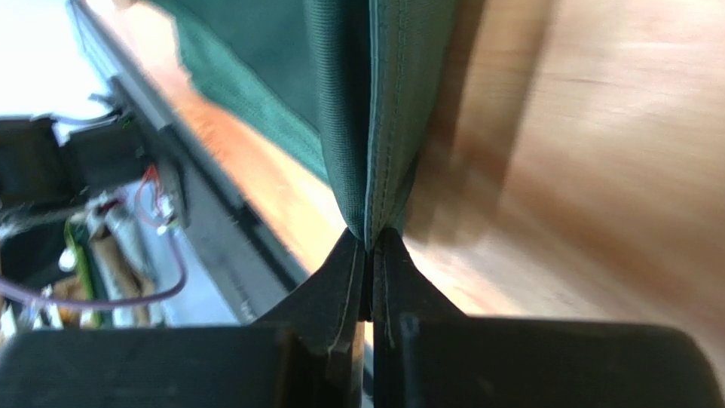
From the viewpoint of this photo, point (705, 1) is 7.5 cm away.
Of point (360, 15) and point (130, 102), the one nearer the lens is point (360, 15).
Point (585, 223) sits 10.9 cm from the camera.
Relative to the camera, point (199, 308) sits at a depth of 52.9 cm.
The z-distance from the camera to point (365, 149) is 13.7 cm.
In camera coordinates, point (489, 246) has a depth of 13.8 cm.
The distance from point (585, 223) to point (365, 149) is 6.0 cm.
